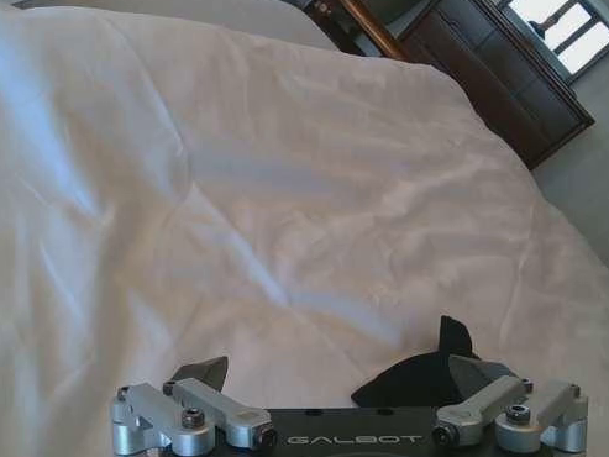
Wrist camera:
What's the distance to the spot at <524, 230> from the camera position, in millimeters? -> About 913 mm from the camera.
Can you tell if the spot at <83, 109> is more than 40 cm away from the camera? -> Nope
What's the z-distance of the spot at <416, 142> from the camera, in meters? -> Its depth is about 0.806 m.
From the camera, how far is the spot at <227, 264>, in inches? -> Roughly 12.7 in from the viewpoint.
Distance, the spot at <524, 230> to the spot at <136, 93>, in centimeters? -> About 79.1 cm, straight-line.
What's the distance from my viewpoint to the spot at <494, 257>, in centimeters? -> Roughly 69.1 cm from the viewpoint.
